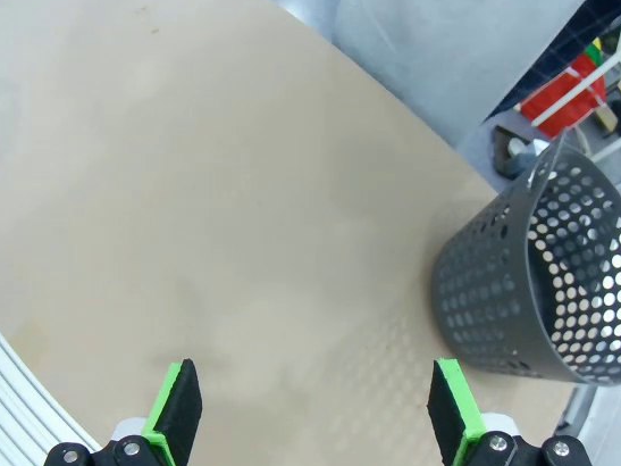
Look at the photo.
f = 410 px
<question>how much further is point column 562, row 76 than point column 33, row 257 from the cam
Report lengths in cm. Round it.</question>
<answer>About 128 centimetres</answer>
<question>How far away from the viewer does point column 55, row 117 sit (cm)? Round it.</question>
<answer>About 44 centimetres</answer>
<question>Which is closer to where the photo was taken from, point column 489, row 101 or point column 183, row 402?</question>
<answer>Point column 183, row 402</answer>
